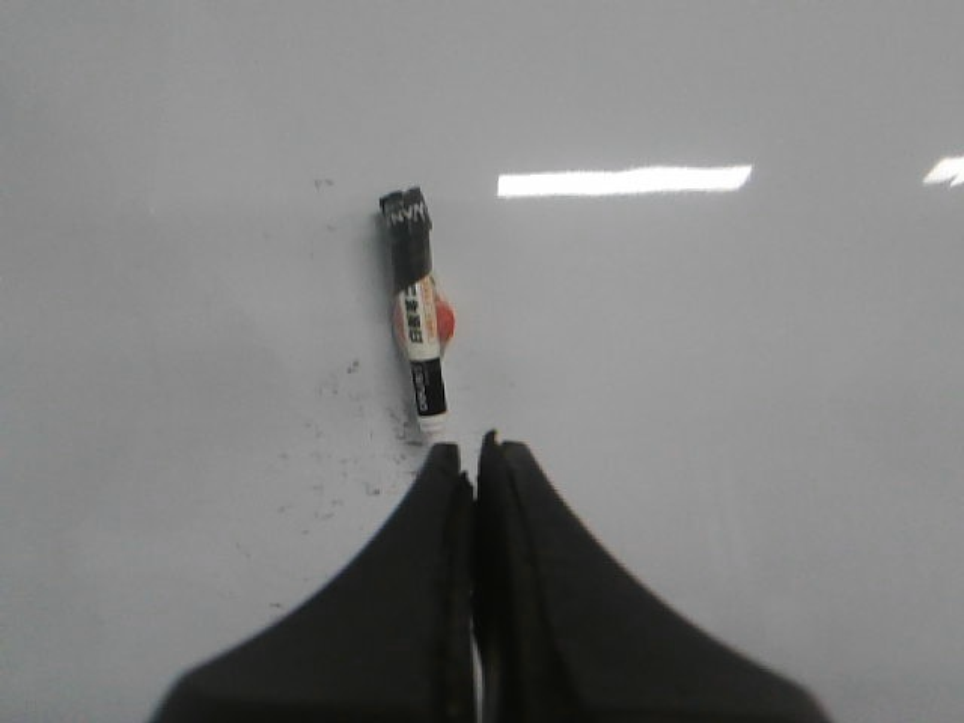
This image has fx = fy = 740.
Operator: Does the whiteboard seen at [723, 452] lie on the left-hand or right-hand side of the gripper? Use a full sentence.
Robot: To center on the whiteboard seen at [723, 452], the arm must translate right.
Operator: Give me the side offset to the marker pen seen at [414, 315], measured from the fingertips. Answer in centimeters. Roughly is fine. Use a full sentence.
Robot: The lateral move that lines the hand up with the marker pen seen at [414, 315] is 3 centimeters left.
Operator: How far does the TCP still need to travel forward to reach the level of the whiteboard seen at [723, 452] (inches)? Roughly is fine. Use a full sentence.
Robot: The gripper's remaining advance to be level with the whiteboard seen at [723, 452] is 9 inches.
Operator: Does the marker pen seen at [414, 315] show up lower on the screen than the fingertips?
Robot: No.
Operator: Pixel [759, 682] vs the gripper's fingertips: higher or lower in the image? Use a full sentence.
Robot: Pixel [759, 682] is lower in the image.
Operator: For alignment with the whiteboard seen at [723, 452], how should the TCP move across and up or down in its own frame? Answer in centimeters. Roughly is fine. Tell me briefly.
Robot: Move the gripper 13 centimeters right and 12 centimeters down.
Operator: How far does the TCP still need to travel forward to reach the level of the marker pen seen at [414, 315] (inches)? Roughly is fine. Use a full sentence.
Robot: Along the gripper's pointing direction, the marker pen seen at [414, 315] lies ahead of the fingertips by 9 inches.
